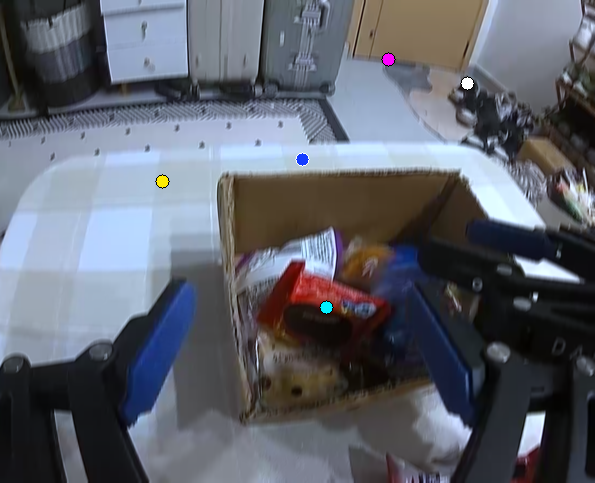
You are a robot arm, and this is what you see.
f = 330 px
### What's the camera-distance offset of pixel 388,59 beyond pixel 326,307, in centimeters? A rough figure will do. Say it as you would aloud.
One hundred fifty-nine centimetres.

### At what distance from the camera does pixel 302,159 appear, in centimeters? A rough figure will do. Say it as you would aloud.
Thirty-eight centimetres.

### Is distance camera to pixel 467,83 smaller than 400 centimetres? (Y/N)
Y.

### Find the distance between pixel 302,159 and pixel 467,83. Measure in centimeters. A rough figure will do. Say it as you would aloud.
One hundred eighty-two centimetres.

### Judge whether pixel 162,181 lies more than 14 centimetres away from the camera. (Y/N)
Y.

